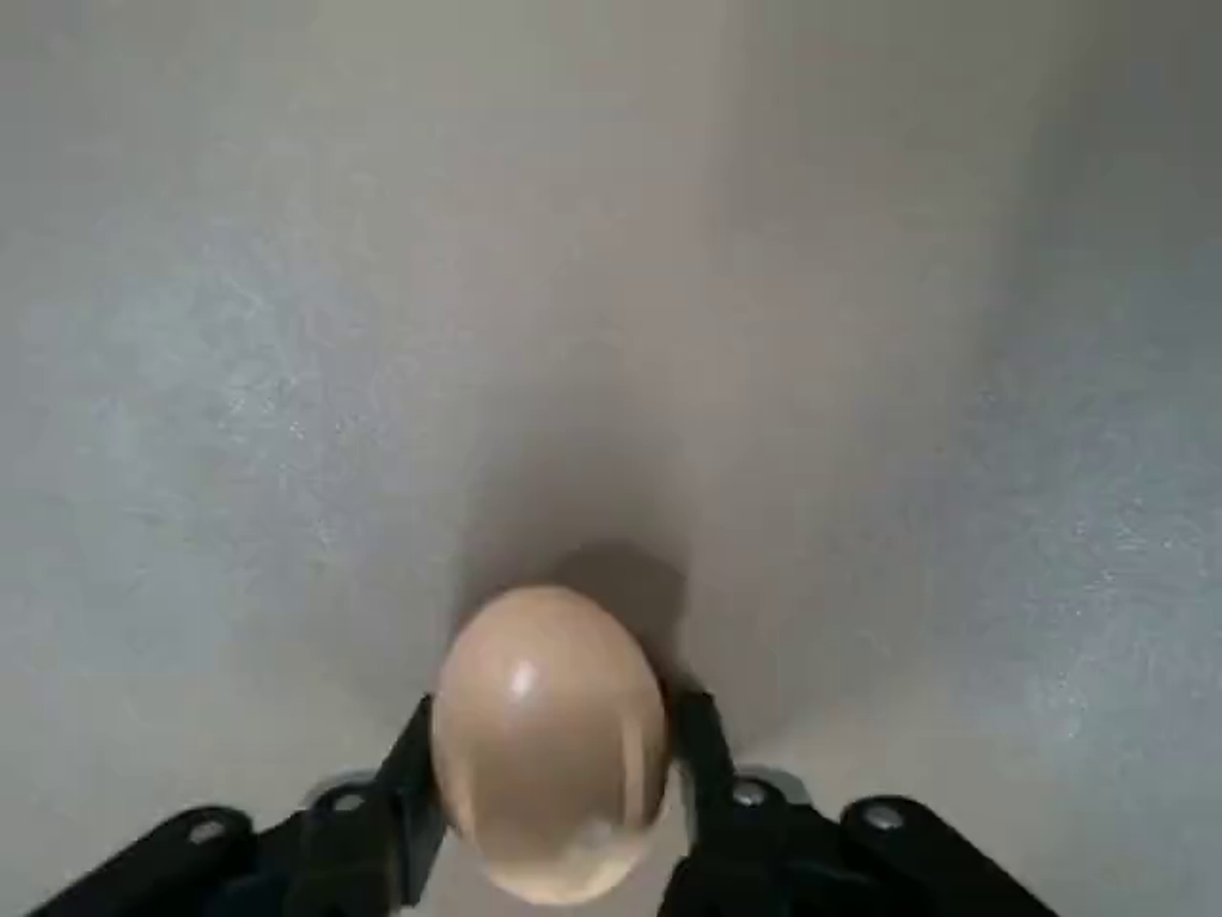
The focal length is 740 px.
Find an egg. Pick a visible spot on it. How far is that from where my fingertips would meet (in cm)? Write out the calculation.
Where the fingertips would meet: pixel (573, 721), depth ≈ 15.6 cm
Egg: pixel (548, 715), depth ≈ 12.3 cm
Ahead = object depth - fingertip depth = 12.3 - 15.6 = -3.3 cm
Right of the fingertips ≈ -0.2 cm
Down from the fingertips ≈ -1.2 cm
Straight-line distance = √(ahead² + right² + down²) = √((-3.3)² + (-0.2)² + (-1.2)²) = 3.5 cm
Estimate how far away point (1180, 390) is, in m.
0.14
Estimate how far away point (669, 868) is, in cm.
16.8
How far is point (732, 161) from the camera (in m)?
0.13
